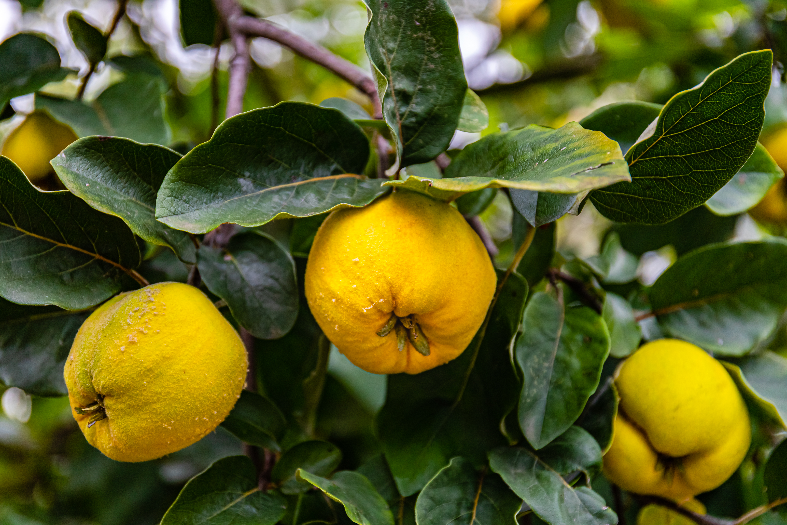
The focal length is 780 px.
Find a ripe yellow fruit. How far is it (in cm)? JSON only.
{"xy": [398, 283], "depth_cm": 32.3}
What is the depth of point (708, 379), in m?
0.399
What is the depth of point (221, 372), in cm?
33.6
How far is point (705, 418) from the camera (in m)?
0.390
